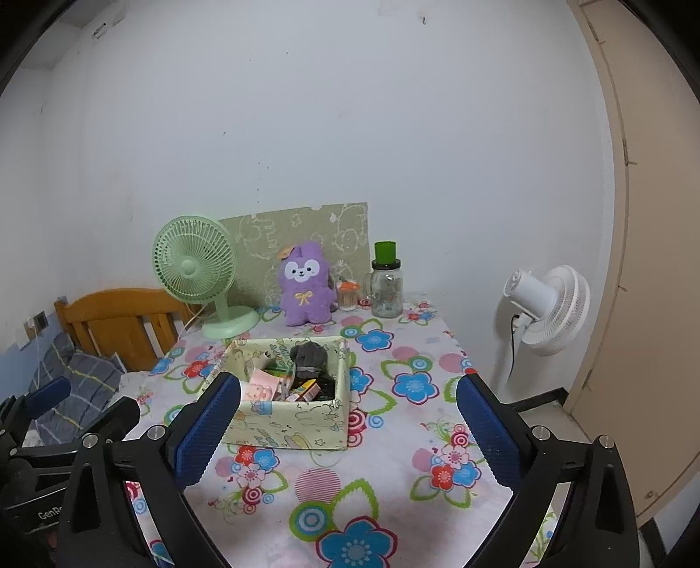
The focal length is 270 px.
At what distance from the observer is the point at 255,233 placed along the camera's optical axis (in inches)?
28.51

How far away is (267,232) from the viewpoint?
28.56 inches

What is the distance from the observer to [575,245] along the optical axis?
2.458 ft

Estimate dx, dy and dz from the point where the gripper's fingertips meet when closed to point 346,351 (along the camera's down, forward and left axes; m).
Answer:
(0.043, 0.277, 0.004)

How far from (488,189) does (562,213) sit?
35.0 cm

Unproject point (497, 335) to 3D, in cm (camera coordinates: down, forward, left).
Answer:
(13.3, 88.1, -55.3)

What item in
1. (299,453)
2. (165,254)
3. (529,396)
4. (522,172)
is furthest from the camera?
(529,396)

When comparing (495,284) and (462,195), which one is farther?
(495,284)

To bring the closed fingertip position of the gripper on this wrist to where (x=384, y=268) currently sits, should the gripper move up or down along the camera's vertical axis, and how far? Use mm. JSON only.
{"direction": "up", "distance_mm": 111}

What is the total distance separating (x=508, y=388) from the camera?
102.5 centimetres

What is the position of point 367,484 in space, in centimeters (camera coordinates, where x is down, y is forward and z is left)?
(22.7, 27.4, -2.4)

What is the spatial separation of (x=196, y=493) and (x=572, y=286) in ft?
3.035

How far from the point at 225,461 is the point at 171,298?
63.8cm

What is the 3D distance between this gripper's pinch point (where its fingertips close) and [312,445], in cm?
25.1

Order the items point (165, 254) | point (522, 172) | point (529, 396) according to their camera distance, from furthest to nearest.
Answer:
1. point (529, 396)
2. point (522, 172)
3. point (165, 254)

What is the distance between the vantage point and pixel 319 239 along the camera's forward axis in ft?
2.425

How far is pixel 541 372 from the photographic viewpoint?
3.266 ft

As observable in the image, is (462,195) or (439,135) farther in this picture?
(462,195)

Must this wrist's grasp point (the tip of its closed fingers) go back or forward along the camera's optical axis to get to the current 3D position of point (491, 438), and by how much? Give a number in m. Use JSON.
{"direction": "back", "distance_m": 0.053}

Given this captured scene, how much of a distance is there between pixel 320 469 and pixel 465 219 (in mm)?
733

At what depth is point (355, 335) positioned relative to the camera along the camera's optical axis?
612 millimetres

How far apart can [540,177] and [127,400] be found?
1.055 metres

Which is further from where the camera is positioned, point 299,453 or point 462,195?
point 462,195

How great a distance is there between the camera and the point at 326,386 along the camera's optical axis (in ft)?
1.285

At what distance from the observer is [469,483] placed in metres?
0.250

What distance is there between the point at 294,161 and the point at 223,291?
1.276 feet

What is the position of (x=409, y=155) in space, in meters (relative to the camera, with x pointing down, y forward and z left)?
(-0.396, 0.651, -0.168)
